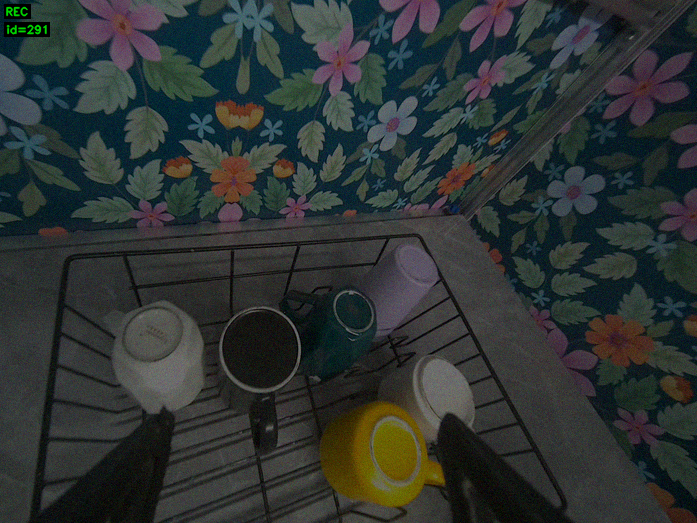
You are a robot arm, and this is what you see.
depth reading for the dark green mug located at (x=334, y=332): 0.299 m.
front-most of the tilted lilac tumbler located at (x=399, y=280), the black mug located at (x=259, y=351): The black mug.
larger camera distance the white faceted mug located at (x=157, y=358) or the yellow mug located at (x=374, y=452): The yellow mug.
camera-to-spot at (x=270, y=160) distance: 0.443 m.
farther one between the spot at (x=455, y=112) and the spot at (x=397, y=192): The spot at (x=397, y=192).
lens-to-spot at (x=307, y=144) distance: 0.451 m.
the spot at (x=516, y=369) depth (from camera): 0.565 m.
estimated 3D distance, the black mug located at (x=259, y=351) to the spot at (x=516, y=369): 0.490 m.
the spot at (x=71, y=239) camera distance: 0.359 m.
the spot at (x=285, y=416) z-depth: 0.358 m.
